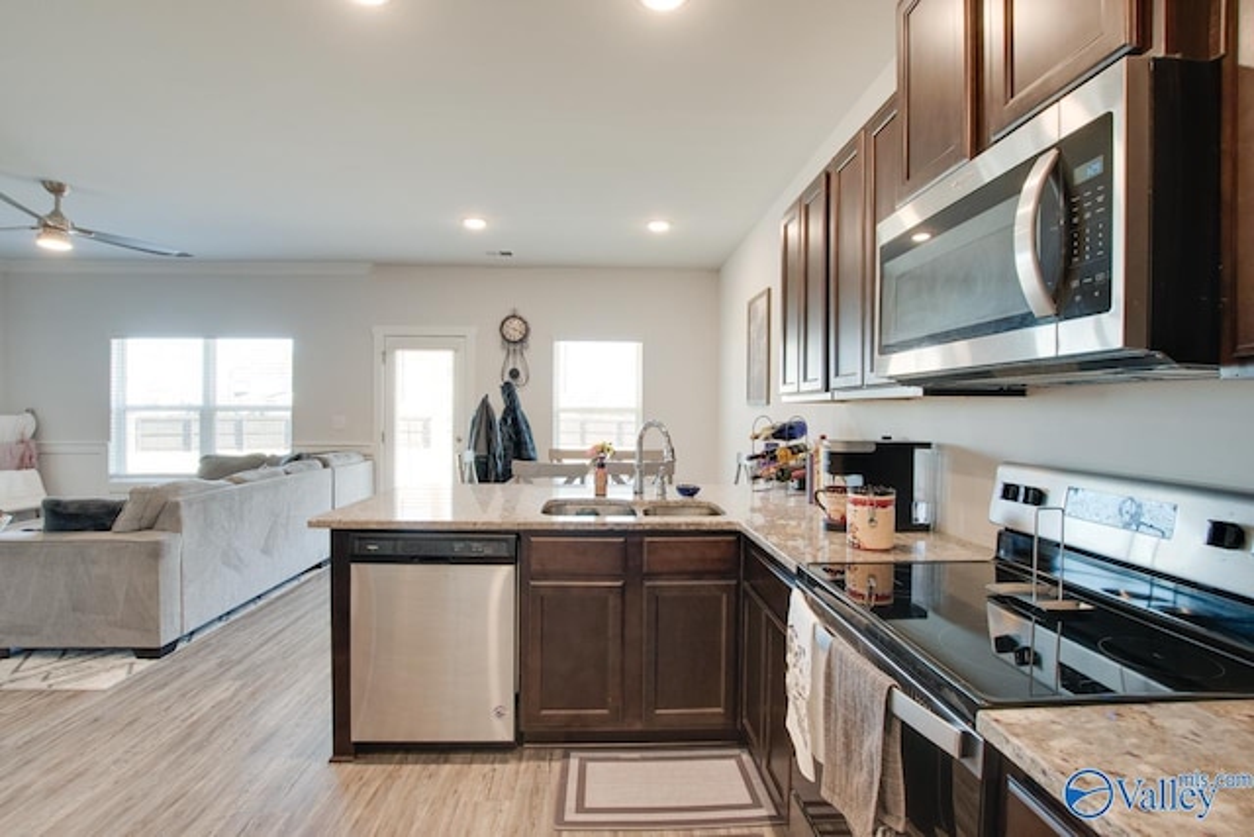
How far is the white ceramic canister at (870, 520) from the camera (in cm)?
175.0
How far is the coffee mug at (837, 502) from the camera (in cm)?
205.3
